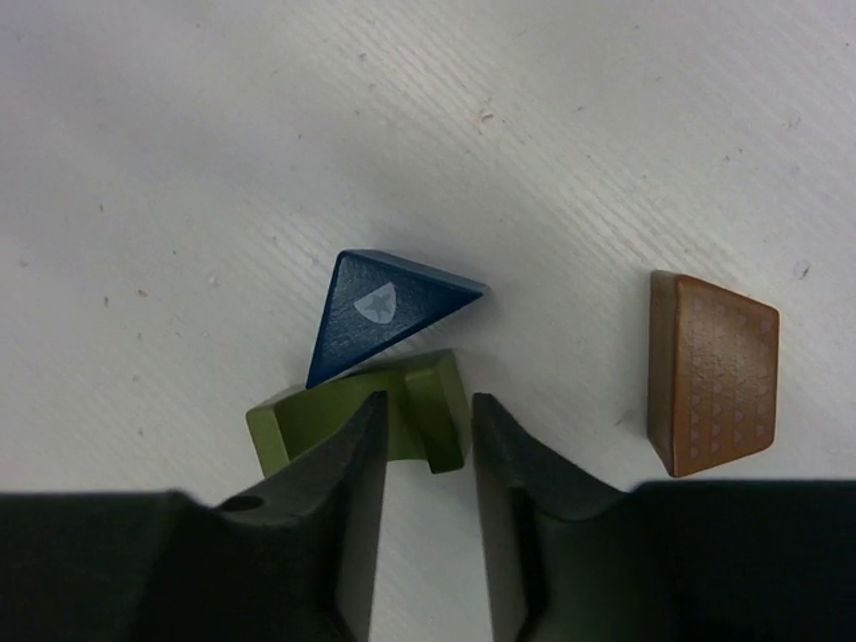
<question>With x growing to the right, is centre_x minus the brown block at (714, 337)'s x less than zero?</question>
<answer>yes</answer>
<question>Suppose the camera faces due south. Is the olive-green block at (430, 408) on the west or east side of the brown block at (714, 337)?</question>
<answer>east</answer>
